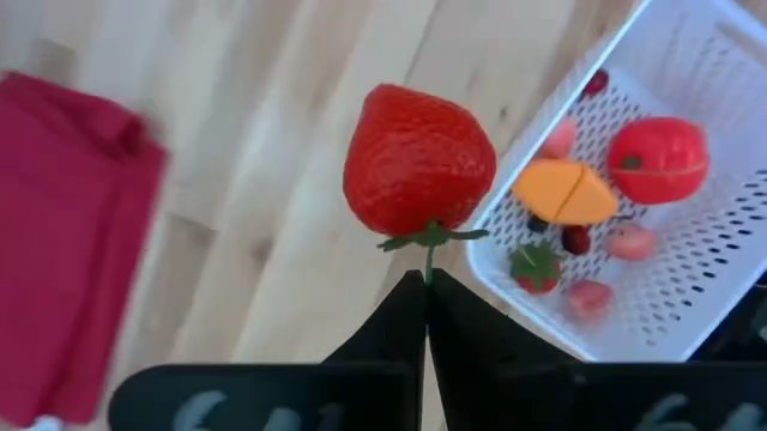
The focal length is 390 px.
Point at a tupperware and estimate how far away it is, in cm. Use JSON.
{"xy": [707, 263], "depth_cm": 24.6}
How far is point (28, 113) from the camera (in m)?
0.26
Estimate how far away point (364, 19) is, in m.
0.28
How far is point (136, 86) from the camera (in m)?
0.28
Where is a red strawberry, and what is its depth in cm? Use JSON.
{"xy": [418, 162], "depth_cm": 8.8}
